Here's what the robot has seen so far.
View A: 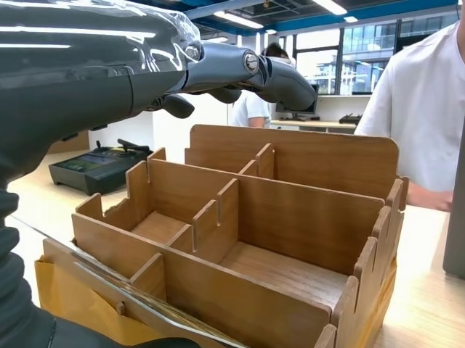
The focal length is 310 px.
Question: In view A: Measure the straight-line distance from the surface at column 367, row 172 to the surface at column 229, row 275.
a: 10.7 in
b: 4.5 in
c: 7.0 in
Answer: b: 4.5 in

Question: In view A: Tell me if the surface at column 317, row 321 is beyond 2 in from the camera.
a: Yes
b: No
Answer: a: Yes

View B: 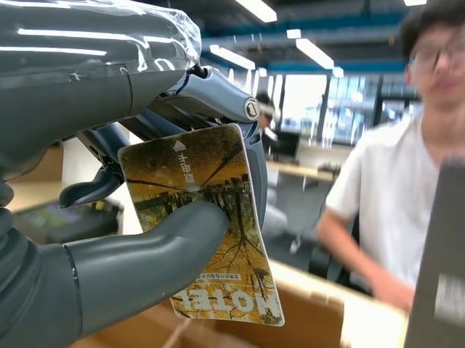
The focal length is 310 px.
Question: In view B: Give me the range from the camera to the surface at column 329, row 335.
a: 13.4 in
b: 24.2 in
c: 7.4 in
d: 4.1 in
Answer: c: 7.4 in

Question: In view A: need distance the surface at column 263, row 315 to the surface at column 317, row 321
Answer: 0.9 in

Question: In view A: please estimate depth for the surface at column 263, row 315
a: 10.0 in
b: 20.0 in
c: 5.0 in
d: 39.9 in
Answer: c: 5.0 in

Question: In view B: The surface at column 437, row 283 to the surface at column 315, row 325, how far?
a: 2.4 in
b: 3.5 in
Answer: b: 3.5 in

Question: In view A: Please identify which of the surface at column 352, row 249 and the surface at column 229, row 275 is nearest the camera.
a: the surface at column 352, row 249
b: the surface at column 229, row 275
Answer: b: the surface at column 229, row 275

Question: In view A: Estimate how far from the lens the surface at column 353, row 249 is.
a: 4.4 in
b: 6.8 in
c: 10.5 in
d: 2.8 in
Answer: b: 6.8 in

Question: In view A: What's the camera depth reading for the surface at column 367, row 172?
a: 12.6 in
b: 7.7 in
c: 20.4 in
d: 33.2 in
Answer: b: 7.7 in

